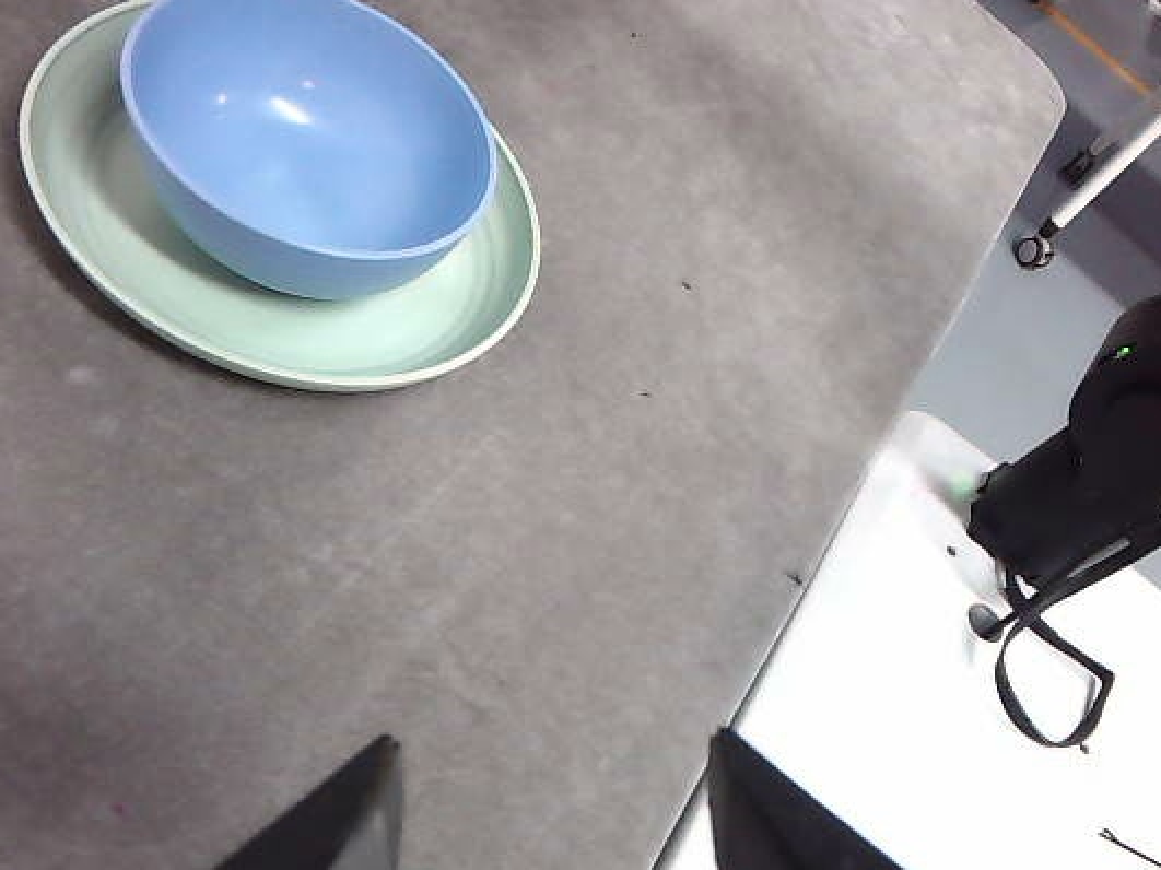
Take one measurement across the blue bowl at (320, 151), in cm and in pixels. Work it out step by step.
True span ≈ 13.6 cm
Opposite edges: (143, 148), (493, 148)
Apparent span = 493 - 143 = 350 px
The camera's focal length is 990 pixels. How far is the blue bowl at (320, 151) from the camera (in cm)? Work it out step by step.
Distance from the camera = focal length × true span / apparent span = 990 × 13.6 / 350 = 38.5 cm
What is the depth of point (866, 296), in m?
0.555
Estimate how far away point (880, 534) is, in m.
0.467
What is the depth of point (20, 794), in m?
0.277
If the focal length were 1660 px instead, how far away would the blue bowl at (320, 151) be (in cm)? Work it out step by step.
Distance from the camera = focal length × true span / apparent span = 1660 × 13.6 / 350 = 64.5 cm
